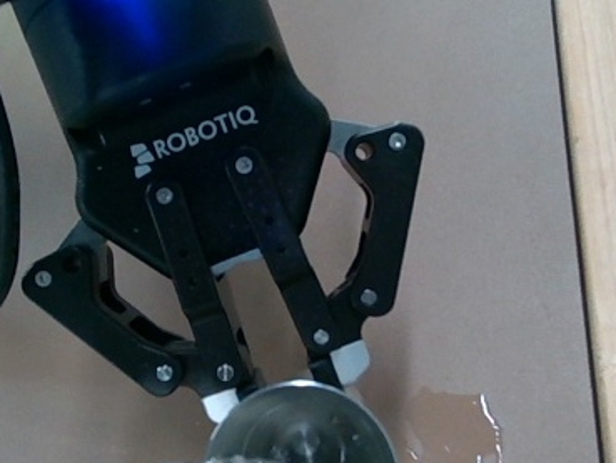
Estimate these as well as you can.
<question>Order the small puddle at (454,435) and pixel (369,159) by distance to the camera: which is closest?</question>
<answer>Pixel (369,159).</answer>
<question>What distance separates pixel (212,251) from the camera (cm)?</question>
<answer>Approximately 18.8 centimeters.</answer>
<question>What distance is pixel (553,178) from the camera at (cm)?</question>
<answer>Approximately 33.2 centimeters.</answer>
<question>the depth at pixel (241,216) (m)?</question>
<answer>Approximately 0.188 meters.</answer>
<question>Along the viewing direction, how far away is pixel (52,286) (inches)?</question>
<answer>Approximately 7.5 inches.</answer>
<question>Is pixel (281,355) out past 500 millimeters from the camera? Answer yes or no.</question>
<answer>No.</answer>
